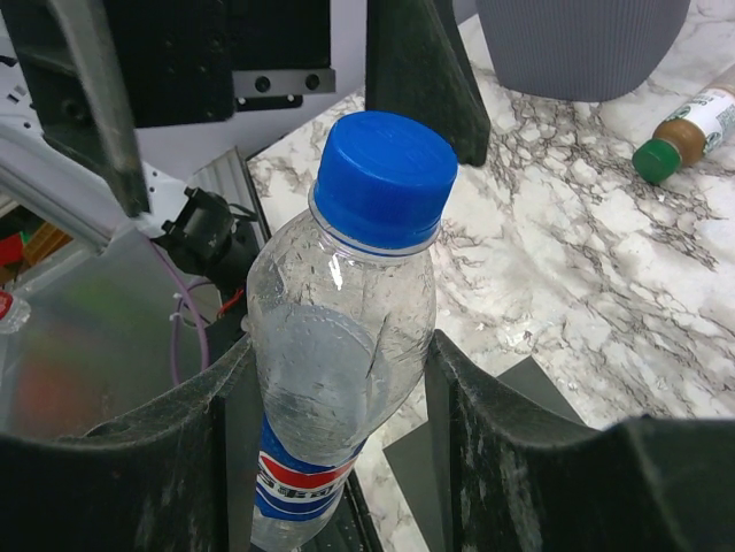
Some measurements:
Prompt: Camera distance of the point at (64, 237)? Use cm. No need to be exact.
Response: Estimated at 190 centimetres.

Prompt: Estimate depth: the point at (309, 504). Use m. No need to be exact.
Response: Estimated at 0.18 metres.

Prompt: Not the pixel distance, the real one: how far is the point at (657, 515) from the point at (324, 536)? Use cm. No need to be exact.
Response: Close to 44 centimetres.

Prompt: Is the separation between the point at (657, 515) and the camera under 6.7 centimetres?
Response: Yes

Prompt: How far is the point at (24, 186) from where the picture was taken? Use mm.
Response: Roughly 692 millimetres.

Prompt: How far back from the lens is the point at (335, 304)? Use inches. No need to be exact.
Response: 4 inches.

